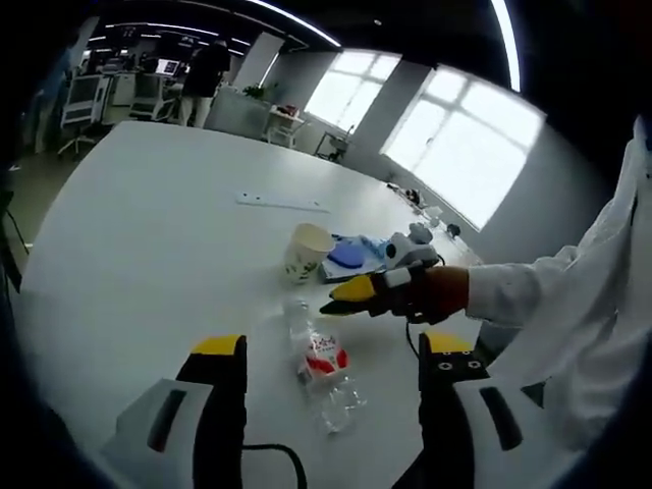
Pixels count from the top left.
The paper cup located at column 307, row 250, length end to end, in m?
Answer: Roughly 0.097 m at its longest.
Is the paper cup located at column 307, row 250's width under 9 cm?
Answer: yep
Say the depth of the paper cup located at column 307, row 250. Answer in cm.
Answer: Approximately 29.7 cm.
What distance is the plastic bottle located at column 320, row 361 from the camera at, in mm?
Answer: 193 mm from the camera.
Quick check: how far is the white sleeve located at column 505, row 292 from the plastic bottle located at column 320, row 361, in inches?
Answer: The distance is about 10.6 in.
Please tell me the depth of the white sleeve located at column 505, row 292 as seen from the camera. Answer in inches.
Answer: 9.1 in, roughly.
